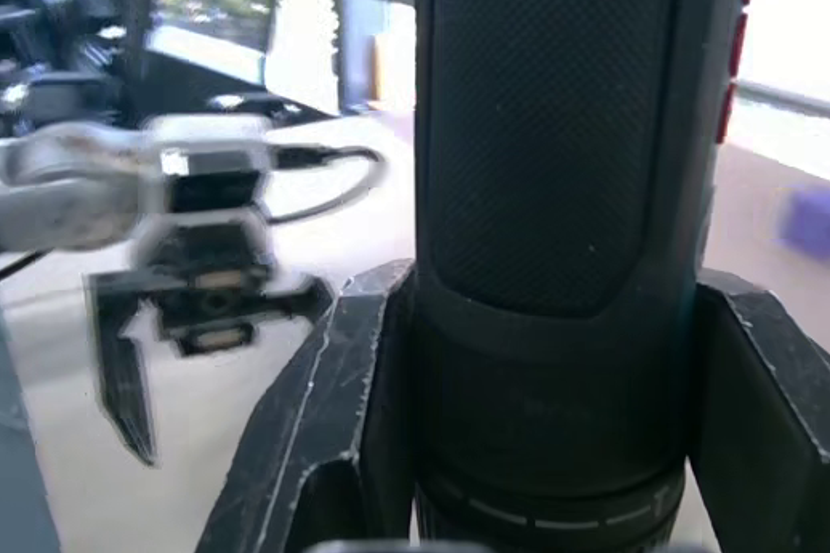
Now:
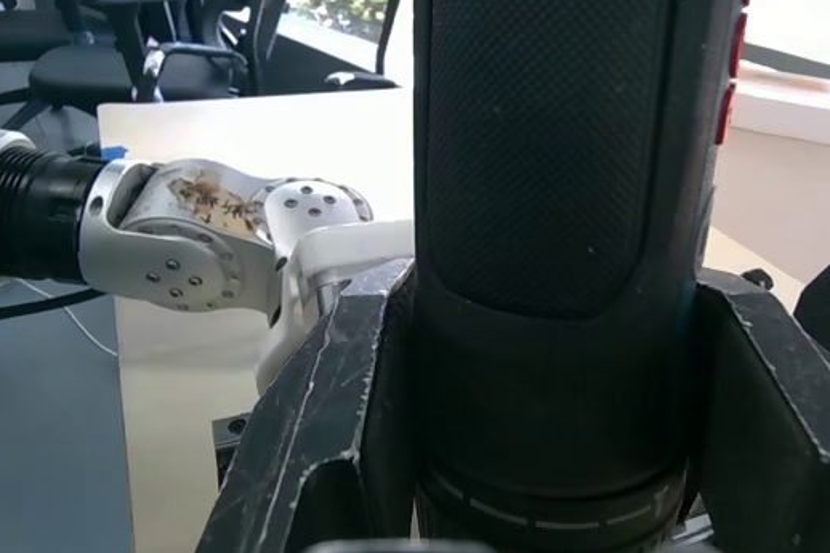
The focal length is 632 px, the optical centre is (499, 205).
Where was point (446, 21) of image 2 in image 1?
on the gripper
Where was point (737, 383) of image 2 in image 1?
on the gripper
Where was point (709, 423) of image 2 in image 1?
on the gripper
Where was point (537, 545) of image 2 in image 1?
on the gripper
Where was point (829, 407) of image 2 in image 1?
on the gripper
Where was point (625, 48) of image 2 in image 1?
on the gripper
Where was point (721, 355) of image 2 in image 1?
on the gripper
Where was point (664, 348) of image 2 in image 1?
on the gripper
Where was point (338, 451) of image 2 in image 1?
on the gripper
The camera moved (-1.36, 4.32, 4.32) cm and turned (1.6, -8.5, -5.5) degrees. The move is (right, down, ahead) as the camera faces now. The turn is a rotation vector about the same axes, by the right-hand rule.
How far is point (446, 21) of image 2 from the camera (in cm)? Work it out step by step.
Match in image 1: it moves with the camera, so can't triangulate
Estimated depth ≈ 6.2 cm
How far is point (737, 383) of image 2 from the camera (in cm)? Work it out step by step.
Match in image 1: it moves with the camera, so can't triangulate
Estimated depth ≈ 6.8 cm
